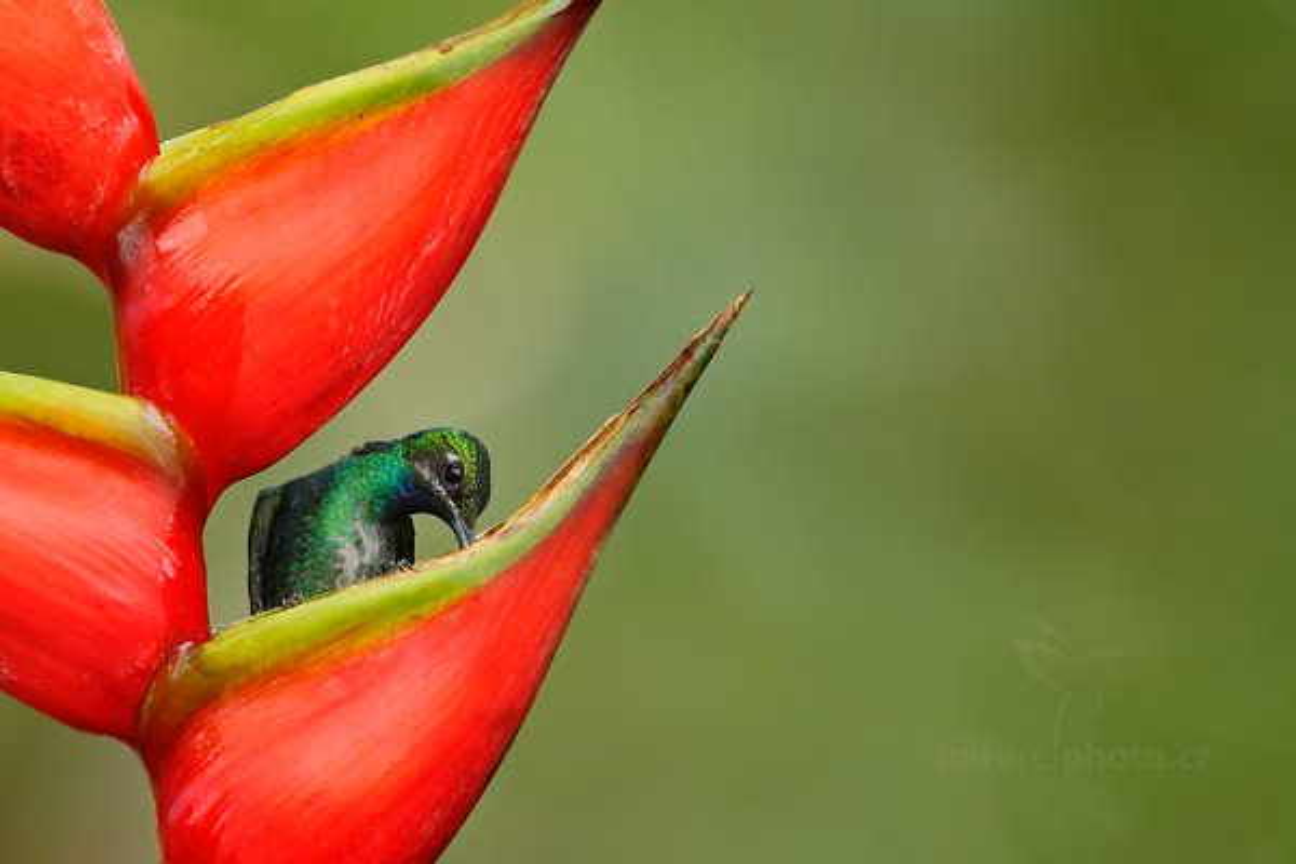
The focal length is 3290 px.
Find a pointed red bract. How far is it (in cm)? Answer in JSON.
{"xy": [392, 679], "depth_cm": 62.2}
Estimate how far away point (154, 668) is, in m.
0.62
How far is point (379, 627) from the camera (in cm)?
62.0
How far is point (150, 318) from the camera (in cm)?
63.6
